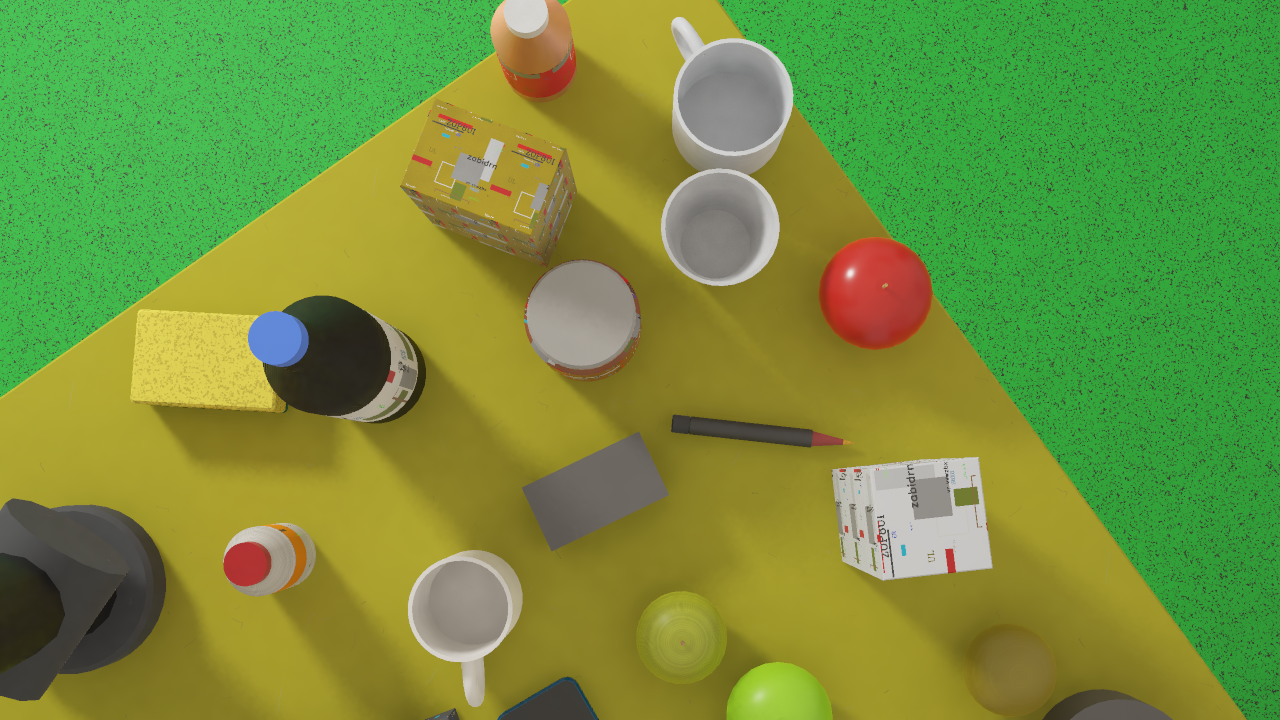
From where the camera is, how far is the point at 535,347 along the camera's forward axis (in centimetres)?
102.4

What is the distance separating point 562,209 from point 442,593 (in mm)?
302

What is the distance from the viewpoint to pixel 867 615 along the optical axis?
1088mm

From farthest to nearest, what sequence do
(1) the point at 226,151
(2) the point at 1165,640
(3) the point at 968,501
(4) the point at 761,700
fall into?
(1) the point at 226,151 > (2) the point at 1165,640 > (4) the point at 761,700 > (3) the point at 968,501

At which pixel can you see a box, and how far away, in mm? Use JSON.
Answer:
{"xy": [913, 517], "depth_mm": 902}

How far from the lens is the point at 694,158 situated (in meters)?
1.08

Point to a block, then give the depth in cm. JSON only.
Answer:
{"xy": [595, 491], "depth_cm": 105.3}

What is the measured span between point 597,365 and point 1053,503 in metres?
0.37

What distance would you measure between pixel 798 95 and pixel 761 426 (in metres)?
0.93

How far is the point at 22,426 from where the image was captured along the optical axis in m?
1.10

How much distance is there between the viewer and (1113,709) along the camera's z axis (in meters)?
1.03

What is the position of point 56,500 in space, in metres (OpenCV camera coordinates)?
(-0.444, 0.107, 1.099)

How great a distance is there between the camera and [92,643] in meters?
1.05

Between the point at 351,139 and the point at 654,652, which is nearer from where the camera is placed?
the point at 654,652

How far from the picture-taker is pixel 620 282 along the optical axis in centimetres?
100.9

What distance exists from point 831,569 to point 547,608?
0.22 metres

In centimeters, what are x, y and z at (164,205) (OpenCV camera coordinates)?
(-63.1, -20.5, 191.4)

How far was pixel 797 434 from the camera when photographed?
1085 millimetres

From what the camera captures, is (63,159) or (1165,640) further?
(63,159)
